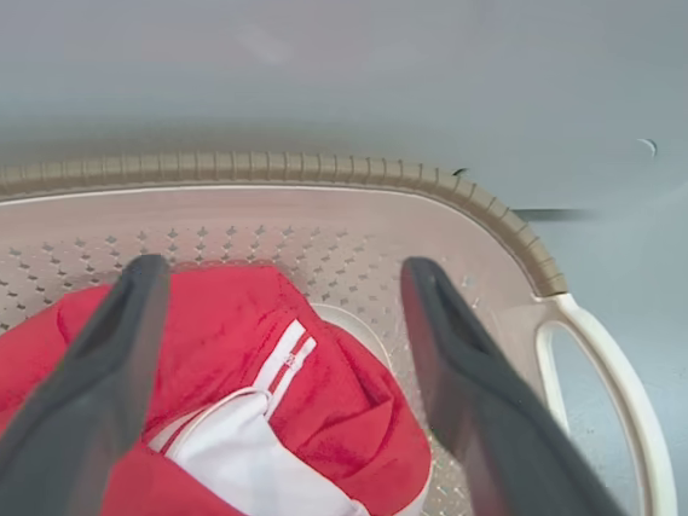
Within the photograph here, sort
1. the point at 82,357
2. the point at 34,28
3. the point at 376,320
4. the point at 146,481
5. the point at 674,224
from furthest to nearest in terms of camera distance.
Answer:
the point at 674,224 → the point at 376,320 → the point at 146,481 → the point at 34,28 → the point at 82,357

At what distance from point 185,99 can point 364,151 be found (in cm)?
9.1

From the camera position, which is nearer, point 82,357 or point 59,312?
point 82,357

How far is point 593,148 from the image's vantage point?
0.29 meters

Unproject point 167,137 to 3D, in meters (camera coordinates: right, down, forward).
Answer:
(-0.067, -0.045, 0.218)

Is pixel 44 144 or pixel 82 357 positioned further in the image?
pixel 44 144

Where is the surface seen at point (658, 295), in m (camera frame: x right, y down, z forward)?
(0.201, 0.023, 0.404)

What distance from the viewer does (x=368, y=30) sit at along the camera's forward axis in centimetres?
16.9

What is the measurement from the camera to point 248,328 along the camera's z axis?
9.99 inches

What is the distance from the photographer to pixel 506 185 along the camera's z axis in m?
0.33

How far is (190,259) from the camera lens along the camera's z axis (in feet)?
0.84

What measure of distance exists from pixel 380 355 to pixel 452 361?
0.676 feet

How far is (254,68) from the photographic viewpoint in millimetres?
181

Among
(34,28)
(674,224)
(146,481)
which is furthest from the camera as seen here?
(674,224)

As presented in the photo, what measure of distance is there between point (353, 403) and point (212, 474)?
6.6 cm

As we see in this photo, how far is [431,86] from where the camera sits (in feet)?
0.69

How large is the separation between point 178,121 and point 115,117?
2.2cm

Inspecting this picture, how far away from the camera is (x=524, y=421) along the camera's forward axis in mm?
75

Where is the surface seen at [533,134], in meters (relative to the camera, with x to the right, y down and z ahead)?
(0.084, -0.054, 0.266)

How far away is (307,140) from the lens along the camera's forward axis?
24.1 cm

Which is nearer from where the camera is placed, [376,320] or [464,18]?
[464,18]

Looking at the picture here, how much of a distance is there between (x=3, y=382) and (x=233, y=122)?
0.13m

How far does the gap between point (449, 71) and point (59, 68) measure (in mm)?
126
